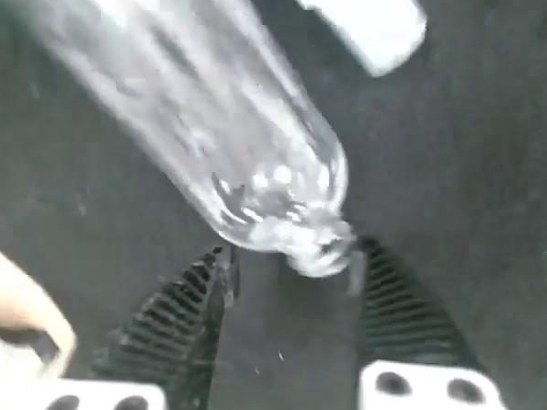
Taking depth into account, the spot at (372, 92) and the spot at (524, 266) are three inches apart.
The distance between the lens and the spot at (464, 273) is six inches.
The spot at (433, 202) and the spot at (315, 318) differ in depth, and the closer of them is the spot at (433, 202).
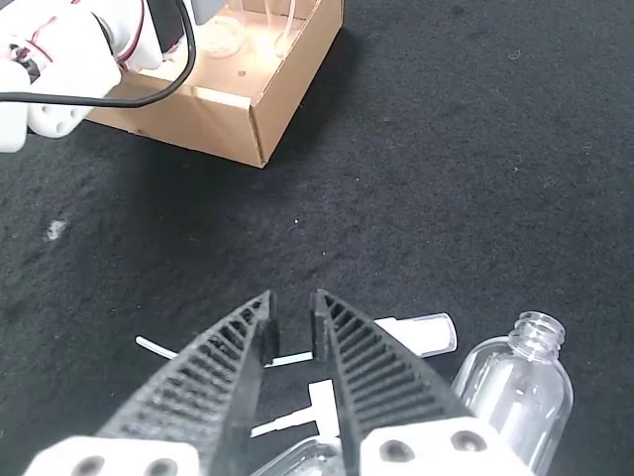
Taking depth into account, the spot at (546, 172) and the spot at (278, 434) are eight inches apart.
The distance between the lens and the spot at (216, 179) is eleven inches.
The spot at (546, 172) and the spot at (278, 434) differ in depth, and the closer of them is the spot at (278, 434).
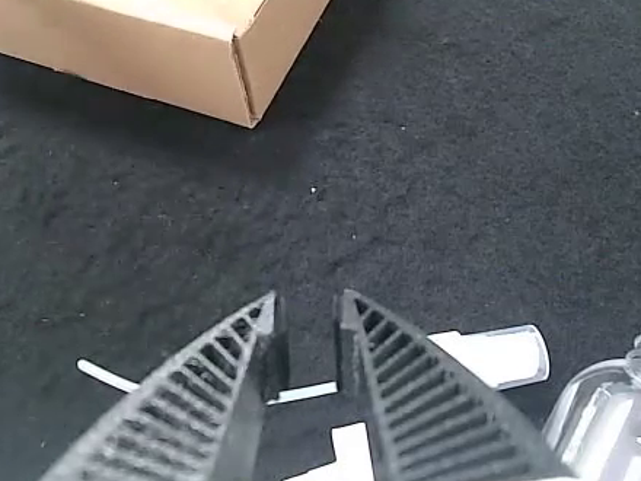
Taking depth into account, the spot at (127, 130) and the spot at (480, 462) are nine inches apart.
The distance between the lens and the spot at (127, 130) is eleven inches.
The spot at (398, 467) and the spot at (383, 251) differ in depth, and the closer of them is the spot at (398, 467).
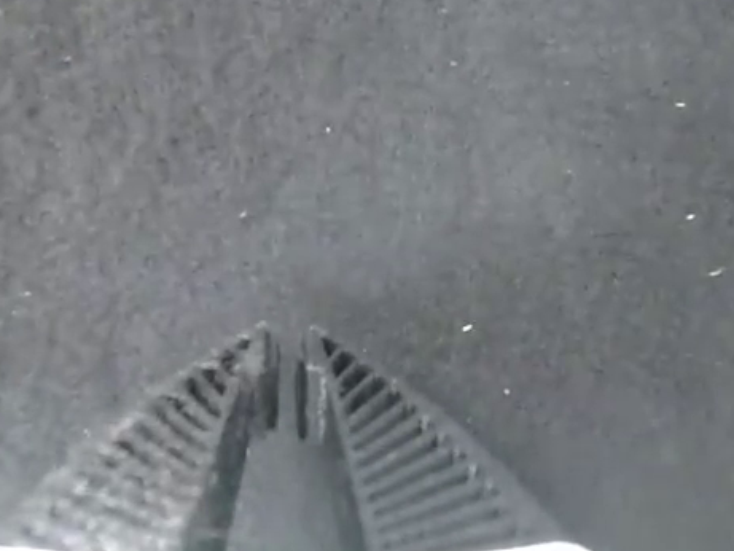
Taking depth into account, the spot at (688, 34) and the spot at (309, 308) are four inches apart.
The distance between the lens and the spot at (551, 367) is six inches.
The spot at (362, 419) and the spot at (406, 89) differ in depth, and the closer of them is the spot at (362, 419).
